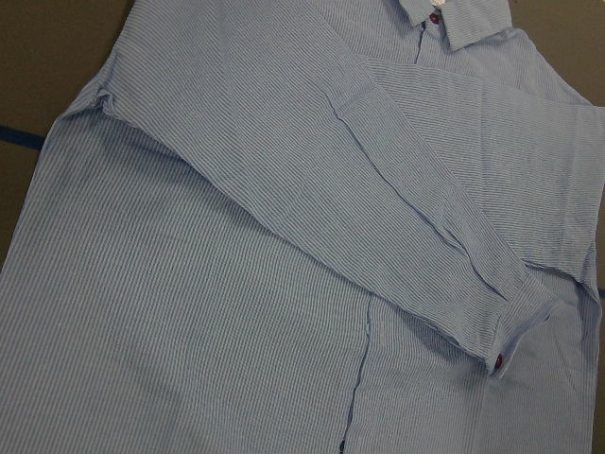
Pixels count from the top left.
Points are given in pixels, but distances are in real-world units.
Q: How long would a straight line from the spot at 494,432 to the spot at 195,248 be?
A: ~32.0 cm
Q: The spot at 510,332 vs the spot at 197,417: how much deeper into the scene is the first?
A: ~11.3 cm
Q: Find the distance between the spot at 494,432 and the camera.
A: ~40.4 cm
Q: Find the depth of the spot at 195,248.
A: ~32.5 cm
